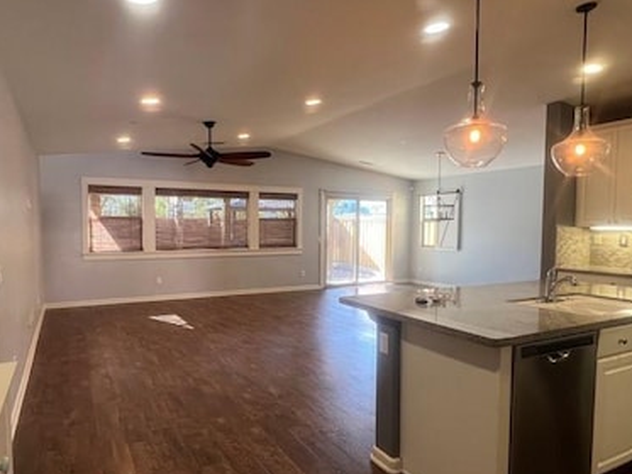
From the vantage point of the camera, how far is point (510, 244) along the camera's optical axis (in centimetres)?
854

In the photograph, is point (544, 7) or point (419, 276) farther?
point (419, 276)

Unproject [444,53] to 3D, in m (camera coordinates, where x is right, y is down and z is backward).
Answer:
(0.99, -1.42, -3.69)

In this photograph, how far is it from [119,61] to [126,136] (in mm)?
2956

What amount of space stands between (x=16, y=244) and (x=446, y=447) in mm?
3396

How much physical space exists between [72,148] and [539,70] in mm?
5866

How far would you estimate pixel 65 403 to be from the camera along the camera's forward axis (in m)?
3.40

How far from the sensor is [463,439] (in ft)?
7.08

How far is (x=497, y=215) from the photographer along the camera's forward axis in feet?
28.8

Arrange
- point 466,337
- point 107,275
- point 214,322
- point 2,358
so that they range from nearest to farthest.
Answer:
1. point 466,337
2. point 2,358
3. point 214,322
4. point 107,275

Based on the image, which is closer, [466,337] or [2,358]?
[466,337]

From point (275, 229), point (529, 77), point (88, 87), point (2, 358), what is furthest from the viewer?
point (275, 229)

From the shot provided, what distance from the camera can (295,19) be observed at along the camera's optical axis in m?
2.78

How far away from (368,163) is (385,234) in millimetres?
1900

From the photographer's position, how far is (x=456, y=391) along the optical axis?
2.17m

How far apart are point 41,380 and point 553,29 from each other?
4912 mm

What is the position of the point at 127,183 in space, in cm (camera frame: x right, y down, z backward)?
(-321, -89, -767)

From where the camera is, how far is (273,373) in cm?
420

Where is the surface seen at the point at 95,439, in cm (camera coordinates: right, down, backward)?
(-143, 132, -285)

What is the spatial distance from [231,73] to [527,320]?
9.20 feet

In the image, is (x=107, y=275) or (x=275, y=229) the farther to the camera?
(x=275, y=229)

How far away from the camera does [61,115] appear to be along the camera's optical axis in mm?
4500

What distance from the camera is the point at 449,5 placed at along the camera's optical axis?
2807 mm
